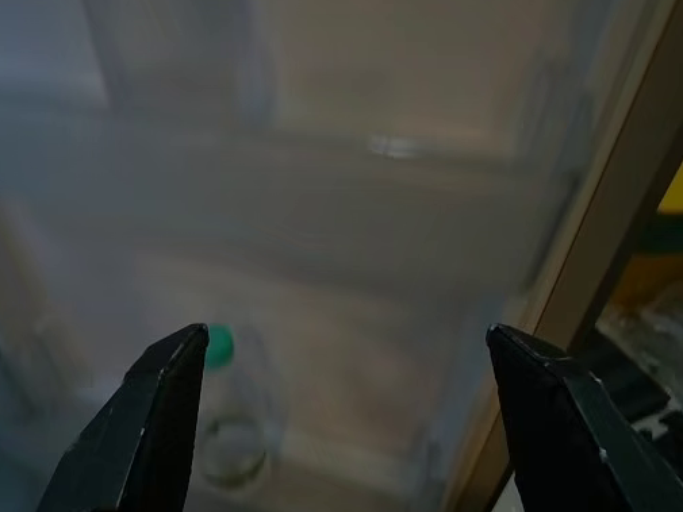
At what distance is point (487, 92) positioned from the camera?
0.764 feet

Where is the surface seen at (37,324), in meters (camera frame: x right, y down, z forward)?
(-0.264, 0.060, 0.447)

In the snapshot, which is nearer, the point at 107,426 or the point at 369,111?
the point at 107,426

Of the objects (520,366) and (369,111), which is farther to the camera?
(369,111)

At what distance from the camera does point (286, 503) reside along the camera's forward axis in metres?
0.408

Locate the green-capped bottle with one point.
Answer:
[222, 407]

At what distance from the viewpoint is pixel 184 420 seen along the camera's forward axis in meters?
0.088

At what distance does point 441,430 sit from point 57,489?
1.166 feet

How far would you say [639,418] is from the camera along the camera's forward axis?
2.866ft

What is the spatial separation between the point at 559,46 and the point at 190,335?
7.44 inches

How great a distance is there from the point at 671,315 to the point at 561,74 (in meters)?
0.877

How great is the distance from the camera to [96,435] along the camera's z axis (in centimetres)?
7.0

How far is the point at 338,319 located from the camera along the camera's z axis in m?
0.358

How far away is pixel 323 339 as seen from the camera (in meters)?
0.375

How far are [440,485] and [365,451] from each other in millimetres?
72

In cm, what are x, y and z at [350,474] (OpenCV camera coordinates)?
(0.8, 18.2, 43.9)

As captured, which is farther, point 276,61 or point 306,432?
point 306,432

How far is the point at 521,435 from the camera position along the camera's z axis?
93 millimetres
